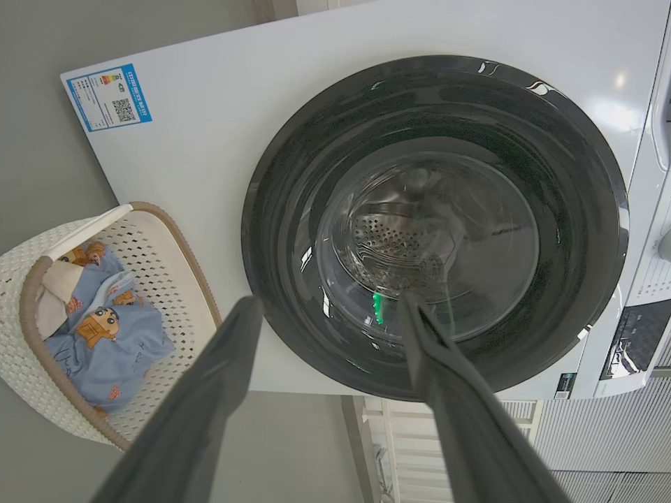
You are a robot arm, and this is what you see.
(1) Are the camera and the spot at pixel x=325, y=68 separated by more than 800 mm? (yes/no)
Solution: no
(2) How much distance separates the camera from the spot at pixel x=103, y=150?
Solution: 46.1 cm
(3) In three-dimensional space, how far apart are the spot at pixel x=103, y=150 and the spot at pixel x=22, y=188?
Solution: 10.6 cm
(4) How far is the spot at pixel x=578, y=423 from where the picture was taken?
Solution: 170.1 cm
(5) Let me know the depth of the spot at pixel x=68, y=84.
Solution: 42.2 cm
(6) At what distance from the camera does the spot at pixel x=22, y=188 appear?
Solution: 39.6 cm
